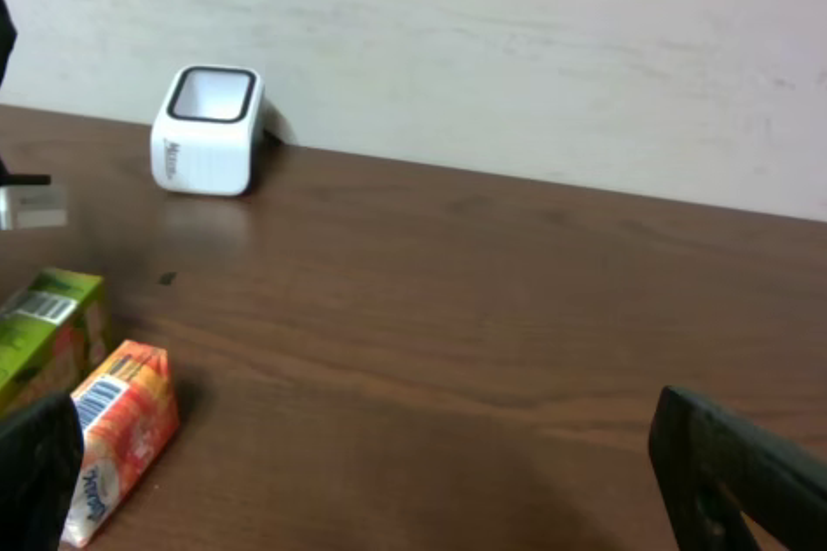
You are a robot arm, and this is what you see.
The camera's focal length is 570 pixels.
Operator: Would you say the orange plastic-wrapped packet @ (124,400) is left or right of the gripper?
Robot: left
Operator: how far do the fingers have to go forward to get to the orange plastic-wrapped packet @ (124,400)
Answer in m. Number only.
Robot: 0.118
